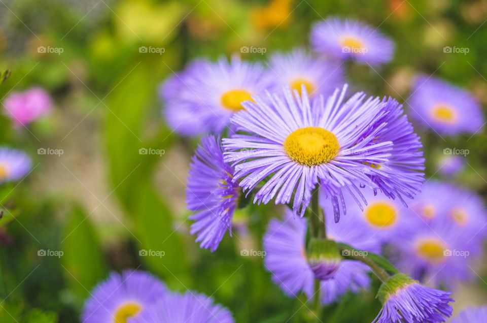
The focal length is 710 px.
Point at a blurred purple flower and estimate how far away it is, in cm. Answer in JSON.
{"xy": [211, 193], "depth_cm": 18.0}
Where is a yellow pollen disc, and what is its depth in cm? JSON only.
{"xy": [311, 146], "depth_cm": 17.9}
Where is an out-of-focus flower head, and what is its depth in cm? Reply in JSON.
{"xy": [211, 94], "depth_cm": 25.5}
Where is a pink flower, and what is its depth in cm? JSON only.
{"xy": [28, 105], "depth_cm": 34.0}
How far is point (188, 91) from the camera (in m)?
0.259
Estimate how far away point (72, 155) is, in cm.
40.3
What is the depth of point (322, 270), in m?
0.177
